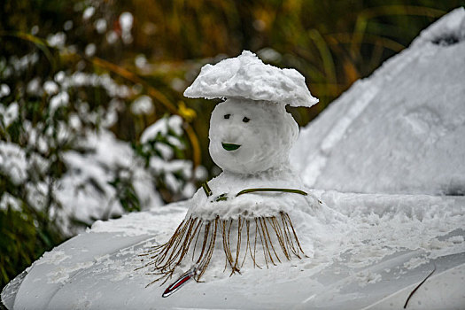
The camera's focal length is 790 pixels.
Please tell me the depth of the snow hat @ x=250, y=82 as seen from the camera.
1.25 meters
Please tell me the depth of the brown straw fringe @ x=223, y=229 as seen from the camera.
1.28 meters
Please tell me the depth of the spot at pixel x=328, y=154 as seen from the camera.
1.83 meters
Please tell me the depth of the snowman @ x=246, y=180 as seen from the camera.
1.35 meters
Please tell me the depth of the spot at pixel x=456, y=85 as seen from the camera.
1.64 meters
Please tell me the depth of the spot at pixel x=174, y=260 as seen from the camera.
1.32 meters
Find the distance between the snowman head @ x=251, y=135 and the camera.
1.31 meters
